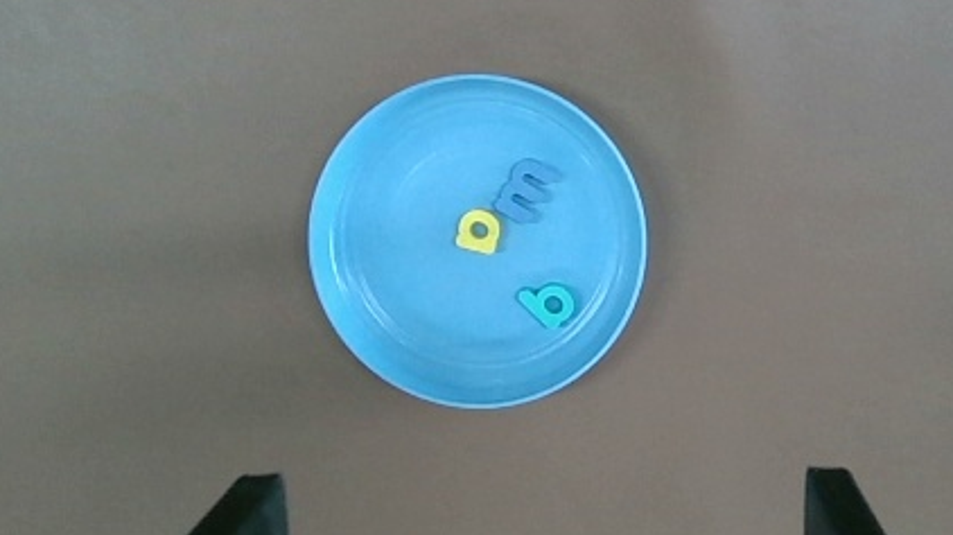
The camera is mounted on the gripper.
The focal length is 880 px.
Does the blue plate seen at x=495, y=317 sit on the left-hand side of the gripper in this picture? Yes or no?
Yes.
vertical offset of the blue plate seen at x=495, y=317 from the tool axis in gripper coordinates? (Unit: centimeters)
Down: 6.9 centimetres.
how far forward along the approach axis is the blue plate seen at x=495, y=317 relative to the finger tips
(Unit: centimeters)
36.7 centimetres.
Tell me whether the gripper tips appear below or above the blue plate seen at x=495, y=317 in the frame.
Below.
